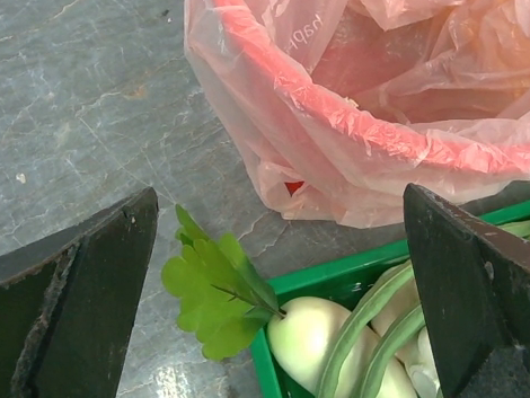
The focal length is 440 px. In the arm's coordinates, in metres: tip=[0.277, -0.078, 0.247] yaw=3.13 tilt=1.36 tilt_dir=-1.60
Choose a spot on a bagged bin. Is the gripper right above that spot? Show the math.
Bagged bin: at (397, 28)
Spot straight below the gripper: (265, 284)
Offset right in the image ≈ 0.099 m
Offset up in the image ≈ 0.187 m
Image right, in the arm's axes = (cos(yaw), sin(yaw)) = (cos(3.13), sin(3.13)) = (-1.000, 0.012)
Image up, in the arm's axes = (-sin(yaw), cos(yaw)) = (-0.012, -1.000)
Move = offset right * image right + offset up * image up = 0.099 * (-1.000, 0.012) + 0.187 * (-0.012, -1.000) = (-0.101, -0.186) m
New position = tip + move = (0.277, -0.078) + (-0.101, -0.186) = (0.176, -0.264) m
Distance to move = sqrt((-0.101)^2 + (-0.186)^2) = 0.212 m
Lined up (within 0.02 m)? 0.212 >= 0.02, so no
